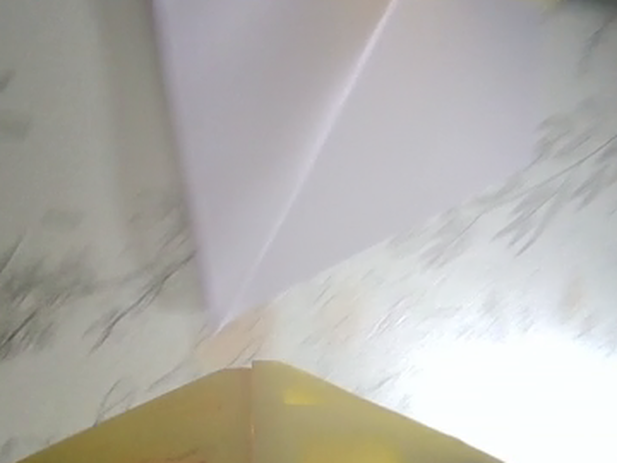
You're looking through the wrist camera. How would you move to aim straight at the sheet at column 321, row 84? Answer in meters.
right 0.013 / up 0.030
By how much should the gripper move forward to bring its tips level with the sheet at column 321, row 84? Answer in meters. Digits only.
0.046
